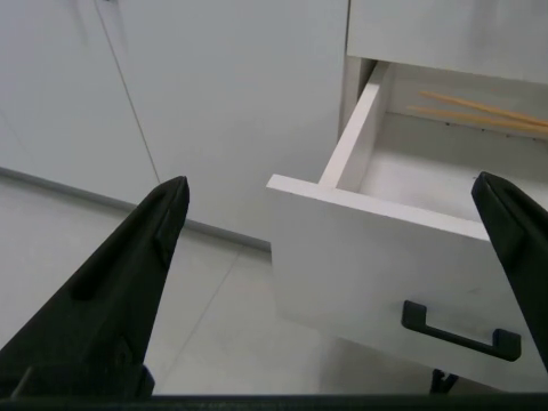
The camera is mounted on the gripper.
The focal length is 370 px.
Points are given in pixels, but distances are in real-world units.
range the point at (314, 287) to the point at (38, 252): 82 cm
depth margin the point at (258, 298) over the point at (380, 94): 28 cm
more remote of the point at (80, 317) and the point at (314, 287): The point at (314, 287)
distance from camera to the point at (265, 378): 69 cm
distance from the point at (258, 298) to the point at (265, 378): 17 cm
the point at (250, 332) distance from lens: 76 cm
